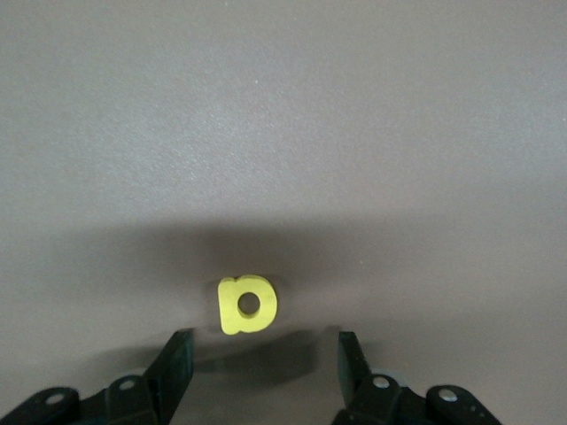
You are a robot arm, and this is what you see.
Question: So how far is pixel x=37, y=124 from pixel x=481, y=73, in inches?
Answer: approximately 7.9 in

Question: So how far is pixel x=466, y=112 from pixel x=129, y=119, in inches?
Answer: approximately 6.1 in

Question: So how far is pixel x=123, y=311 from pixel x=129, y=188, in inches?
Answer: approximately 2.1 in

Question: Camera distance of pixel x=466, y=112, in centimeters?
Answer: approximately 16.6 cm

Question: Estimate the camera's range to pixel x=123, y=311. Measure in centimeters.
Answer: approximately 14.8 cm

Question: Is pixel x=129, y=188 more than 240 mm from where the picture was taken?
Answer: no

